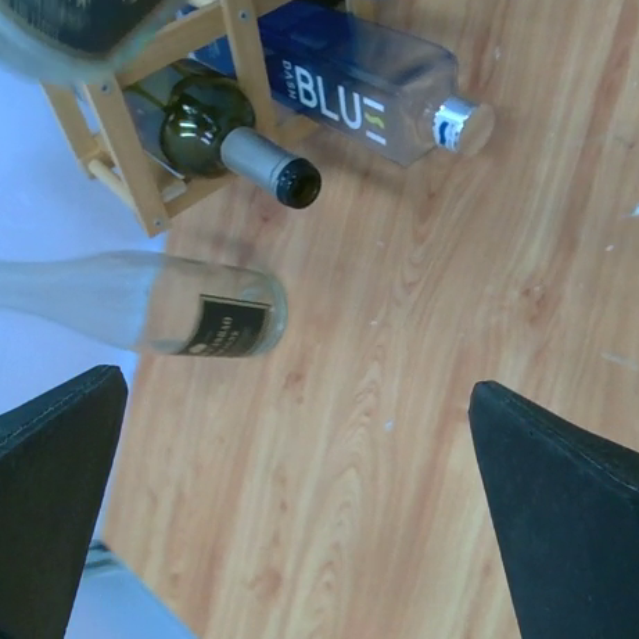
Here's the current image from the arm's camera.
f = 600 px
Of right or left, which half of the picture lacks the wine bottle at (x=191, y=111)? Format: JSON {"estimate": "right"}
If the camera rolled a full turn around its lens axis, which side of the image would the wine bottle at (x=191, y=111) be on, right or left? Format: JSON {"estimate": "left"}
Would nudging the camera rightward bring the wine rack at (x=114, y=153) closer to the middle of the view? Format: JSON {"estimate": "no"}
